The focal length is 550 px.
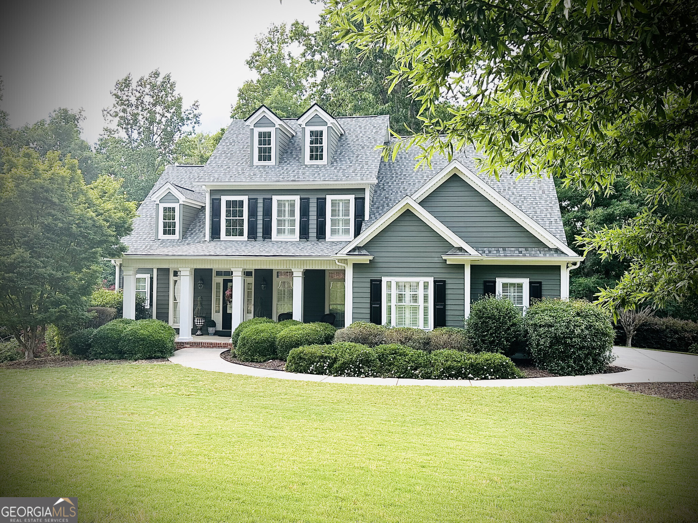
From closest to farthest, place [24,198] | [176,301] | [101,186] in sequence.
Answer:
[24,198] → [101,186] → [176,301]

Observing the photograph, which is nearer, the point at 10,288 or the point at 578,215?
the point at 10,288

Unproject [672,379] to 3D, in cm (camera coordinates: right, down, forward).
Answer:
(796, 290, 1366)

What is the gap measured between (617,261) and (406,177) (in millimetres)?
11072

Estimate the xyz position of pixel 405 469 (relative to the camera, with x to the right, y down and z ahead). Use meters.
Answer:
(0.67, 2.47, 6.57)

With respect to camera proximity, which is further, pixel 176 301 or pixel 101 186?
pixel 176 301

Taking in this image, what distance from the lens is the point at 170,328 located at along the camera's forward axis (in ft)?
58.7

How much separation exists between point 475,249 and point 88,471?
1395cm

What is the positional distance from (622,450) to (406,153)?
53.4 feet

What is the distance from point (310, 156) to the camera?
69.7ft

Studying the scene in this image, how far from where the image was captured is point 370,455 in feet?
23.2

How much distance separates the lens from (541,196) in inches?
774

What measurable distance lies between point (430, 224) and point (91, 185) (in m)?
11.0

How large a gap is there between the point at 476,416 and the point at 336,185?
12353mm

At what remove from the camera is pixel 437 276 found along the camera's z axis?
17.3 meters

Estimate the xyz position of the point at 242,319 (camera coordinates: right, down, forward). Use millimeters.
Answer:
(-4128, 2246, 21578)

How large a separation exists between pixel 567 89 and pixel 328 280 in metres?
17.1

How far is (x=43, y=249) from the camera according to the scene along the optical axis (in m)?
14.7

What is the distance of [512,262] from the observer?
687 inches

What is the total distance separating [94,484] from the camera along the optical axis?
18.6ft

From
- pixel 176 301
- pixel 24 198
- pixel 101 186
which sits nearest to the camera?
pixel 24 198

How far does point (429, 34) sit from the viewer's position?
16.2 ft

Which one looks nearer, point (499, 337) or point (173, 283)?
point (499, 337)
